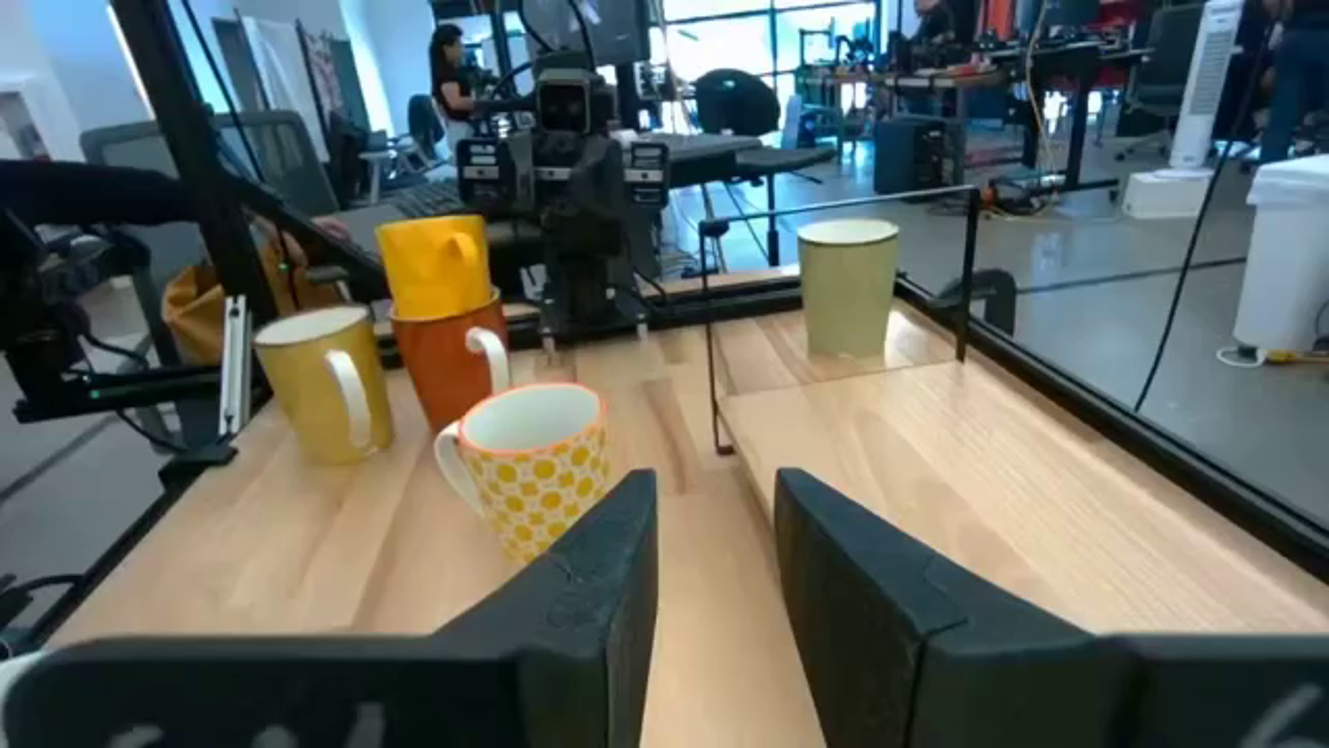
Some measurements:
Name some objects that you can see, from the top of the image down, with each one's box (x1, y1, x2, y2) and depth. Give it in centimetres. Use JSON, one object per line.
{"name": "white tower fan", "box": [1123, 0, 1244, 218], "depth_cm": 382.5}
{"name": "black office chair", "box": [1115, 4, 1202, 160], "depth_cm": 430.7}
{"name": "white trash bin", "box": [1233, 156, 1329, 351], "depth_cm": 225.2}
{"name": "yellow mug", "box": [376, 216, 490, 320], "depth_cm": 52.9}
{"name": "green cup", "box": [797, 218, 899, 357], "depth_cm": 62.5}
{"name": "brown bag", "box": [162, 239, 345, 366], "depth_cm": 130.2}
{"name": "wooden board", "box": [714, 301, 955, 395], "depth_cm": 70.2}
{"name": "yellow mug", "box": [253, 305, 395, 463], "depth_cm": 53.6}
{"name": "wooden board", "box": [52, 328, 822, 748], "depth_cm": 48.5}
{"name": "wooden board", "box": [723, 359, 1329, 634], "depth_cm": 40.7}
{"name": "yellow polka dot mug", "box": [434, 382, 611, 563], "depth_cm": 35.7}

